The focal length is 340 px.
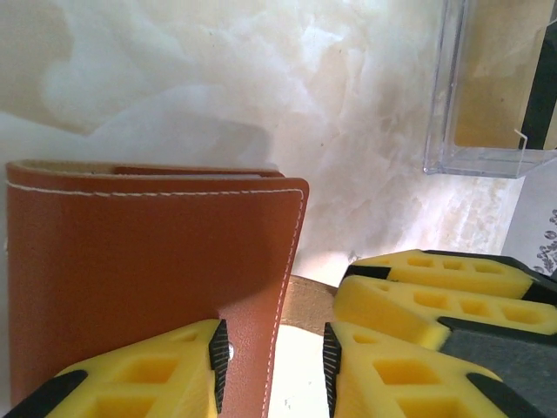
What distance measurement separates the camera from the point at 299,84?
116 millimetres

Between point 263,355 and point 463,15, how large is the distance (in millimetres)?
204

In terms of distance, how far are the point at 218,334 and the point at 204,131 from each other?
0.177 ft

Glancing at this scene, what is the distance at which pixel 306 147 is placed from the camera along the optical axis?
0.128 m

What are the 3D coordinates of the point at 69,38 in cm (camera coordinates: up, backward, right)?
(3.5, -6.8, -4.1)

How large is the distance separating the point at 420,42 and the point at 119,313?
176 mm

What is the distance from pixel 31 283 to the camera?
0.203 ft

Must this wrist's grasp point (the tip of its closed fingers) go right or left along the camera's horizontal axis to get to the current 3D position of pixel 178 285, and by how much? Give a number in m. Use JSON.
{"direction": "left", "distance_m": 0.023}

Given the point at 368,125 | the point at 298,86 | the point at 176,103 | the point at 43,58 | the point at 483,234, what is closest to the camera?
the point at 43,58

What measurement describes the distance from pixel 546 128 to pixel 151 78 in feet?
0.709

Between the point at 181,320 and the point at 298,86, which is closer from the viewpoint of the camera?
the point at 181,320

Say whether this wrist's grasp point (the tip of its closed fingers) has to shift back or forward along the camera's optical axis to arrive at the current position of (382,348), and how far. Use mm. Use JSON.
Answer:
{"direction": "back", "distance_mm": 21}

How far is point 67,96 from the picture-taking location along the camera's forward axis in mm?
70

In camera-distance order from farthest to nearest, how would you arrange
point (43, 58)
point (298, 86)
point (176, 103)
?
point (298, 86) → point (176, 103) → point (43, 58)

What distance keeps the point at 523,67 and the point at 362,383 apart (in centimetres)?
20.1

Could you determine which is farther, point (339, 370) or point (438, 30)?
point (438, 30)

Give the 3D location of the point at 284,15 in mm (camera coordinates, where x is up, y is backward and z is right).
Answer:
(60, -103, 3)

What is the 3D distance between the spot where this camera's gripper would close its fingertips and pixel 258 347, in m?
0.019

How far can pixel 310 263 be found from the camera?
150 millimetres

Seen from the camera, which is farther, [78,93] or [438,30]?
[438,30]

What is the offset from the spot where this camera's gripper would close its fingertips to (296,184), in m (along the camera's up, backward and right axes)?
(0.042, -0.006, 0.006)

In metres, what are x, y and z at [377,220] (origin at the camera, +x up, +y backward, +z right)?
(-0.005, -0.184, 0.056)

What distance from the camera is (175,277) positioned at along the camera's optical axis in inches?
3.10

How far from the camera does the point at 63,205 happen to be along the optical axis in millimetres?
59

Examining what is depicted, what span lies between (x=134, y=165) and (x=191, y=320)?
41 mm

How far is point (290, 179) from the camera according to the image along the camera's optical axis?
98 mm

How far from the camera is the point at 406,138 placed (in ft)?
0.603
